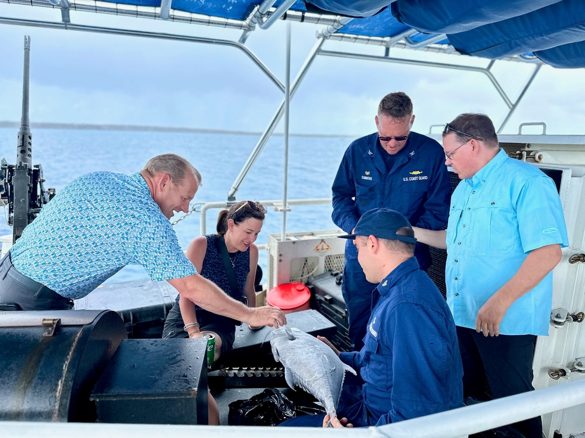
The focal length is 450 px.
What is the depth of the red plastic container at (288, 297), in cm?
376.2
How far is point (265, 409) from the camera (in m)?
2.062
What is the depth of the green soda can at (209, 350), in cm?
225.6
